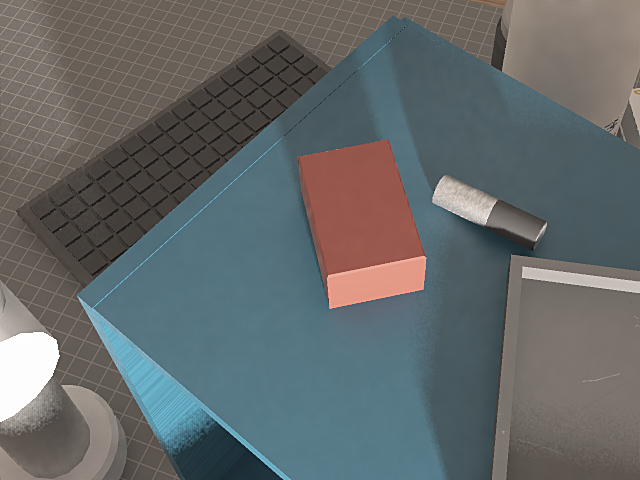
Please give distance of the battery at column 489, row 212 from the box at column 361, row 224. About 0.059 metres apart.
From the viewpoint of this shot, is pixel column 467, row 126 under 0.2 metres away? No.
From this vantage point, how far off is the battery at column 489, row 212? I'd say 0.399 metres.
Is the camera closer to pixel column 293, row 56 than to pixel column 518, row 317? No.
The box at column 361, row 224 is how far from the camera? It's roughly 0.382 metres from the lens.
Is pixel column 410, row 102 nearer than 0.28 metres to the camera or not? No.
